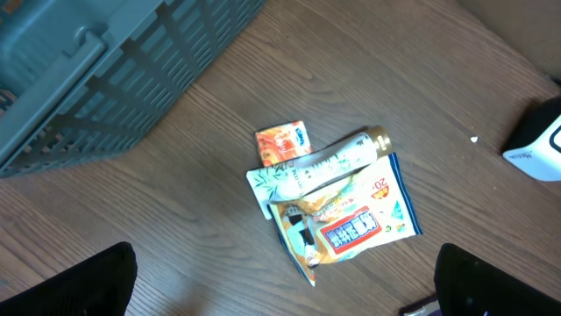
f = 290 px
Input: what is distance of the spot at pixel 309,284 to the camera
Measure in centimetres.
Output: It's 44.4 cm away.
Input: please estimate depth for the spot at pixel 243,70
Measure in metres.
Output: Maybe 0.442 m.
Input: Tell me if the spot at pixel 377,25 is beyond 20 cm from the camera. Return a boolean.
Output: True
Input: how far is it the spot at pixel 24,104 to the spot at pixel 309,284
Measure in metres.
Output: They're about 0.408 m apart.
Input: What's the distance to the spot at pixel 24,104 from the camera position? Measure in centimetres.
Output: I'd say 18.0 cm.
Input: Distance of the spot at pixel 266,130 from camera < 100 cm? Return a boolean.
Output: True
